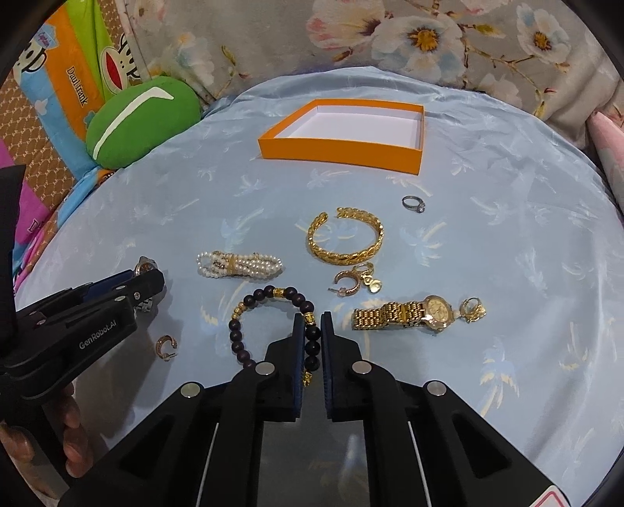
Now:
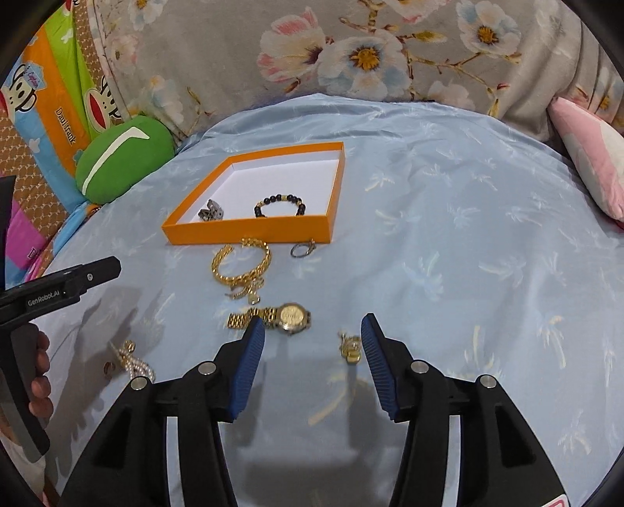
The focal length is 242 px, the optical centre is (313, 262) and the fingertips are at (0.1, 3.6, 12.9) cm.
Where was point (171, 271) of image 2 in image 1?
[235, 247]
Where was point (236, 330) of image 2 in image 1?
[364, 332]
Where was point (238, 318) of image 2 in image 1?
[367, 315]
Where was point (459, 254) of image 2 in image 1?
[548, 252]
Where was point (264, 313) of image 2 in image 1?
[407, 310]
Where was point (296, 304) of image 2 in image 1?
[438, 298]
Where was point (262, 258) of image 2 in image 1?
[371, 236]
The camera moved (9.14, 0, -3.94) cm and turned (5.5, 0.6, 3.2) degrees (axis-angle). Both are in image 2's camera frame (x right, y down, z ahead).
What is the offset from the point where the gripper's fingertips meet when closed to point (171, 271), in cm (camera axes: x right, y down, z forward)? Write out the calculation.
Same point in image 1: (235, 247)
Lens distortion: too large to triangulate
Depth by eye ≈ 23.7 cm
Right of the camera ≈ -16.0 cm
Down from the camera ≈ 1.0 cm
Offset = (right, down, depth) − fingertips = (-16.0, 1.0, 23.7) − (0.1, 3.6, 12.9) = (-16.1, -2.6, 10.8) cm
Between the fingers? no
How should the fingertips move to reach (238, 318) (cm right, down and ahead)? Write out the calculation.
Same point in image 1: (367, 315)
Lens distortion: small
With the camera's turn undone = (367, 315) rotated by (-5.5, -0.6, -3.2) degrees = (369, 337)
Parallax in x = 369 − 238 = 131 px
Pixels from centre = 369 − 313 = 56 px
Depth = (focal length × move right − pixels from centre × move ahead) ÷ parallax = (242 × 9.14 − 56 × (-3.94)) ÷ 131 = (2211.88 − (-220.64)) ÷ 131 = 2432.52 ÷ 131 = 18.6 cm
Right of the camera ≈ -6.1 cm
Down from the camera ≈ 4.6 cm
Offset = (right, down, depth) − fingertips = (-6.1, 4.6, 18.6) − (0.1, 3.6, 12.9) = (-6.2, 1.0, 5.7) cm
Between the fingers? no
